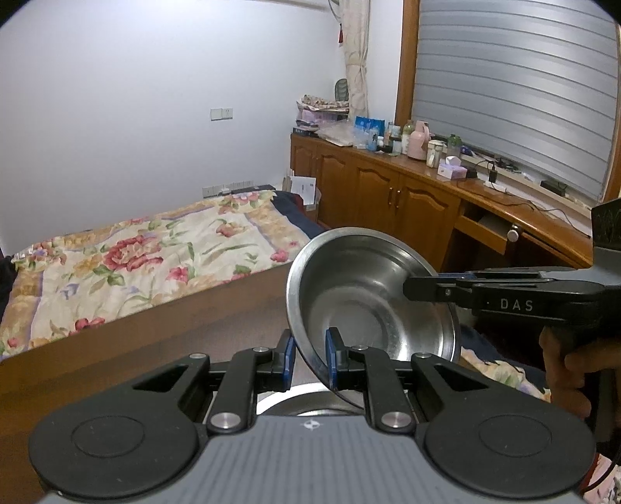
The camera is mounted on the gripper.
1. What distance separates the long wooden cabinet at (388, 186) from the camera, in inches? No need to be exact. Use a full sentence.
The range from the camera to the long wooden cabinet at (388, 186) is 60 in.
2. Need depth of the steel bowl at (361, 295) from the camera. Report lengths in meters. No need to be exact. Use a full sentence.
The estimated depth of the steel bowl at (361, 295) from the camera is 0.21 m.
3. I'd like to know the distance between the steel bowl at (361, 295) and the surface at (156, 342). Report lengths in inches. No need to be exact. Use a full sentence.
Between the steel bowl at (361, 295) and the surface at (156, 342), the distance is 11 in.
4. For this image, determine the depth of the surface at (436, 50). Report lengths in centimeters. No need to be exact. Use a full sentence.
The distance between the lens and the surface at (436, 50) is 134 cm.
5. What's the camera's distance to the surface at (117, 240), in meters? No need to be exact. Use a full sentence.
From where the picture was taken, the surface at (117, 240) is about 1.06 m away.
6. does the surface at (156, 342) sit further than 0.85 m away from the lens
No
